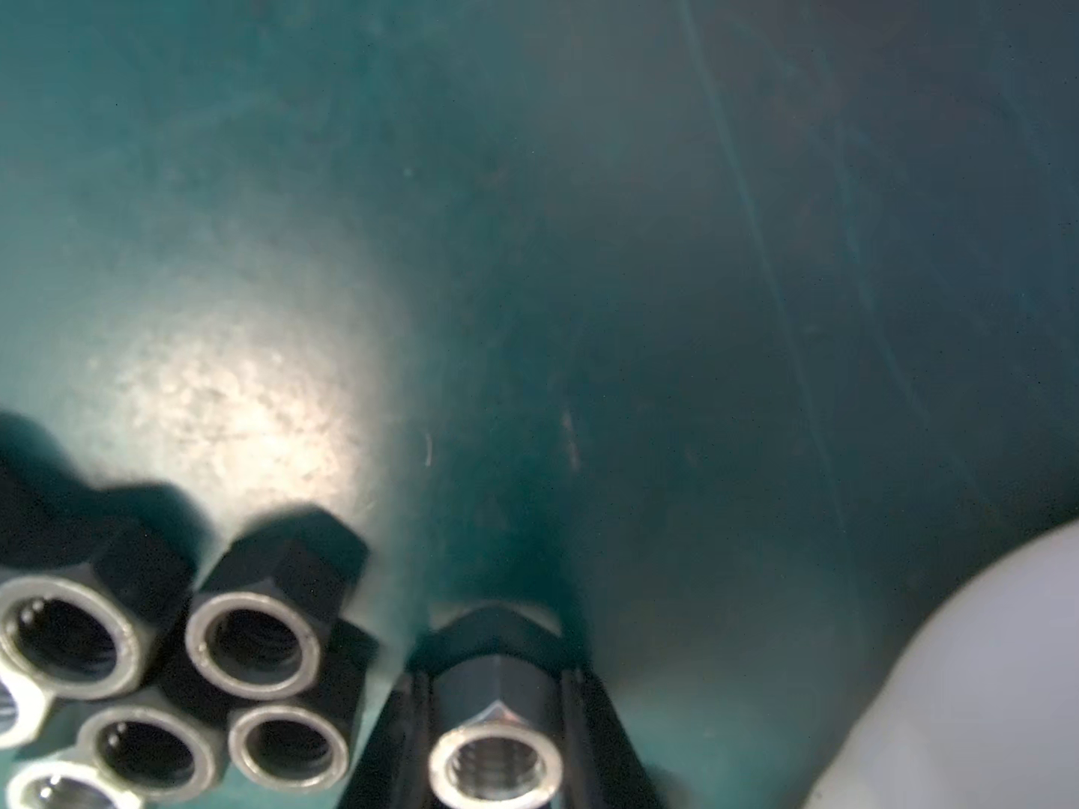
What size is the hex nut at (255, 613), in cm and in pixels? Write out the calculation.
Real span ≈ 2.1 cm
Edges: (196, 592), (328, 639)
Span in the image = √((328 - 196)² + (639 - 592)²) = 140 px
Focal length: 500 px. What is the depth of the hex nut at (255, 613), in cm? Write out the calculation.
Depth = focal length × real span / span in the image = 500 × 2.1 / 140 = 7.5 cm
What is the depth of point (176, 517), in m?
0.082
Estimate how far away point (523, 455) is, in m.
0.078
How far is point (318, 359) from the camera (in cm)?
7.3
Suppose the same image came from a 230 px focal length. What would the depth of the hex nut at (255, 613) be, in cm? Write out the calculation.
Depth = focal length × real span / span in the image = 230 × 2.1 / 140 = 3.5 cm
